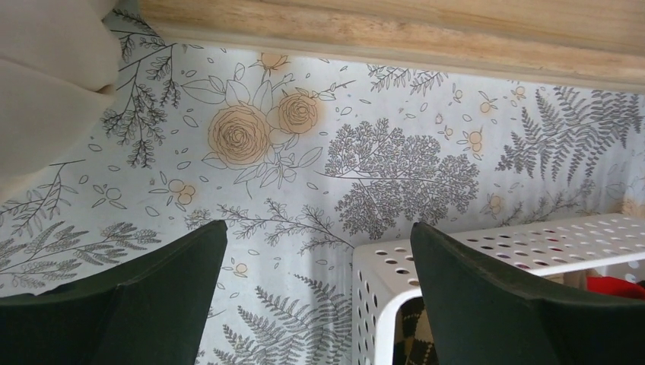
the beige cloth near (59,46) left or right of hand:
left
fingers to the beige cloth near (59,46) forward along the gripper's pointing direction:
3.1 cm
